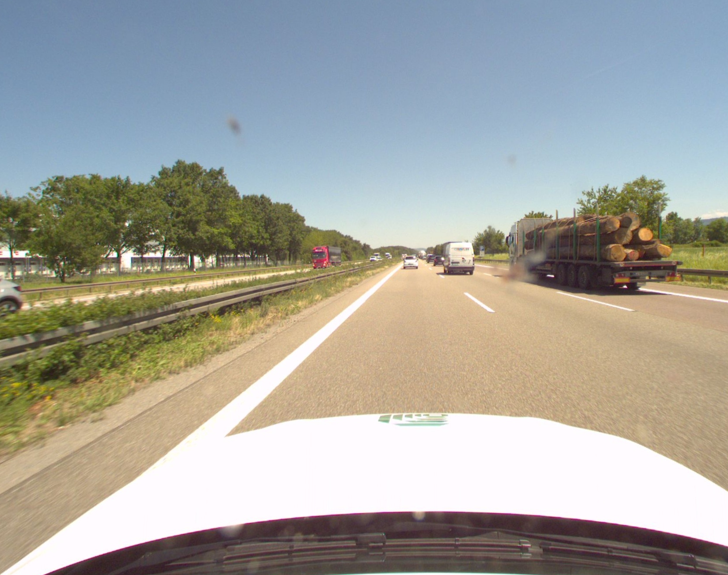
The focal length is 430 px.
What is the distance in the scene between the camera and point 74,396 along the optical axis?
5.31m

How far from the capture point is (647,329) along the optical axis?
8103 mm

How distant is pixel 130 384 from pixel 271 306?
20.4ft

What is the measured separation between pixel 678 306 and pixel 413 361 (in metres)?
9.80

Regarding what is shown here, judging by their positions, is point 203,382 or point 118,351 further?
point 118,351

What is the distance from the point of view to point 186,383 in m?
5.74

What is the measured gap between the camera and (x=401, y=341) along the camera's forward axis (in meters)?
7.69

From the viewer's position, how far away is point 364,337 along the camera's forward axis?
820 centimetres

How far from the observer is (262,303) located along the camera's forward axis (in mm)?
12678

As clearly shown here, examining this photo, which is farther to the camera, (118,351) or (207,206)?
(207,206)

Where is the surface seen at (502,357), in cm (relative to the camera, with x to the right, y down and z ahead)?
(207, 101, 624)

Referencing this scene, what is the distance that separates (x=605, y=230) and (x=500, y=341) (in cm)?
1142

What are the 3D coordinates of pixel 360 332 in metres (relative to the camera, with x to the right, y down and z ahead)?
(-0.03, 0.88, 8.84)

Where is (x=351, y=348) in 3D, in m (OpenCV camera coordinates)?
(-0.17, 0.99, 7.31)

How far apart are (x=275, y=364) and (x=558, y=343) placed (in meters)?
4.59

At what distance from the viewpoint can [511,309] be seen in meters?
11.7

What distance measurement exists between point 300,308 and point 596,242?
40.9ft

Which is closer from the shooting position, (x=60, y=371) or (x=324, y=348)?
(x=60, y=371)

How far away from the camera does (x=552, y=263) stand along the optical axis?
2153 centimetres

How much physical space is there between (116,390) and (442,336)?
510cm

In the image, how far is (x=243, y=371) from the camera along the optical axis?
6.09 meters

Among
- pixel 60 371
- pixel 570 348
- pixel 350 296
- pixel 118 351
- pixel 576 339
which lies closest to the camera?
pixel 60 371

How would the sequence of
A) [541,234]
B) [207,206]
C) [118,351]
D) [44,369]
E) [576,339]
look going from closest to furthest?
1. [44,369]
2. [118,351]
3. [576,339]
4. [541,234]
5. [207,206]
